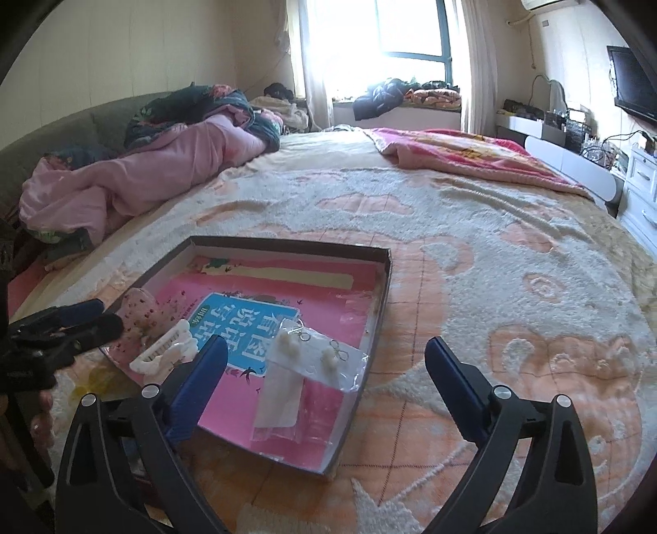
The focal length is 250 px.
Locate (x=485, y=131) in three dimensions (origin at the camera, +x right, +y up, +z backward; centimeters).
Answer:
(168.3, 145.7, -195.4)

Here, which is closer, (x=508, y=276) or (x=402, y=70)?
(x=508, y=276)

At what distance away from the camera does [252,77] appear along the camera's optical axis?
6.939ft

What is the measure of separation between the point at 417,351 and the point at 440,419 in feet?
0.220

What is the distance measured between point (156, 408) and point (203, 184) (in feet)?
2.802

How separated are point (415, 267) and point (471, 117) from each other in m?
2.583

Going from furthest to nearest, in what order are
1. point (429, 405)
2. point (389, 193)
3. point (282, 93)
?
point (282, 93) > point (389, 193) > point (429, 405)

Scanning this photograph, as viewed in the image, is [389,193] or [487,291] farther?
[389,193]

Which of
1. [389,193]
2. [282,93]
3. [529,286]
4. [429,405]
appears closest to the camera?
[429,405]

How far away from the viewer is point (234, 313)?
10.00 inches

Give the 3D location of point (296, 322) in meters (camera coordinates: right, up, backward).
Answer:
(-0.028, -0.050, -0.237)

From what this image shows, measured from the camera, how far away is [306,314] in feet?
0.817

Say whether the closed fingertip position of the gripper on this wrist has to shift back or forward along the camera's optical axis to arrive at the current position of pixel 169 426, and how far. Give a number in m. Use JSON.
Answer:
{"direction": "back", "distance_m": 0.074}

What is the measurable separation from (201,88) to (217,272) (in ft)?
4.083

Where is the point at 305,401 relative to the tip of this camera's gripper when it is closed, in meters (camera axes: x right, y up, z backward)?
(-0.016, -0.062, -0.042)

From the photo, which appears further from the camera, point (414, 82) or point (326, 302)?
point (414, 82)

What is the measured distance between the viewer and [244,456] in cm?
13.5

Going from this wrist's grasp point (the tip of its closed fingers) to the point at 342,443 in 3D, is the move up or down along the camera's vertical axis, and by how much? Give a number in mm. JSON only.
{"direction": "down", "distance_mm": 61}

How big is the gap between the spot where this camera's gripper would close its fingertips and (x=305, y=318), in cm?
11.6

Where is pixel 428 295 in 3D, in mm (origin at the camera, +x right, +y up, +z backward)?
(111, -27, -256)

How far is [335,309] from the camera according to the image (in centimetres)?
25.1

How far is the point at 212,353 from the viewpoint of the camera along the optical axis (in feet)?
0.314

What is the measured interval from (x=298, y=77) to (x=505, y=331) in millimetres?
2762

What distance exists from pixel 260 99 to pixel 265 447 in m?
2.542

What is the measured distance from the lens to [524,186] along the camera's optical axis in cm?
53.0

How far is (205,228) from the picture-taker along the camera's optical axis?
460 millimetres

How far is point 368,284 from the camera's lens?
27.5cm
